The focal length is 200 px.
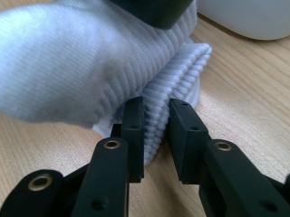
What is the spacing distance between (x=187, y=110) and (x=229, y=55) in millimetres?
72

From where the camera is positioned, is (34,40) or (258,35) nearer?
(34,40)

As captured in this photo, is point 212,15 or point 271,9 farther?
point 212,15

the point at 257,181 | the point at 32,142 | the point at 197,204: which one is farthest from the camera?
the point at 32,142

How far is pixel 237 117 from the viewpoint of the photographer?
0.114 meters

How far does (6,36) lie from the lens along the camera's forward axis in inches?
2.26

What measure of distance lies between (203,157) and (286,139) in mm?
64

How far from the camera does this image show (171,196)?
99mm

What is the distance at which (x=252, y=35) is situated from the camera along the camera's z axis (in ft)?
0.425

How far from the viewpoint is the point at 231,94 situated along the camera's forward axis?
121mm

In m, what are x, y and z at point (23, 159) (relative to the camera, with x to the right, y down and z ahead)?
(-0.073, 0.031, 0.115)

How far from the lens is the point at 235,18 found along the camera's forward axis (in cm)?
12.6

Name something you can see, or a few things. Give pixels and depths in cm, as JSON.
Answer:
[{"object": "sock", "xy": [60, 68], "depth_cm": 5.8}]

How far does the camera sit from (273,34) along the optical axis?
0.125m

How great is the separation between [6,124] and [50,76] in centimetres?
9.7

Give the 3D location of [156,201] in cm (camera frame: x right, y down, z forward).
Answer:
(0.6, 4.7, 9.9)

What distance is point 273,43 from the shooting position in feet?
0.440

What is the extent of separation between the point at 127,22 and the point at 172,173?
0.250 feet
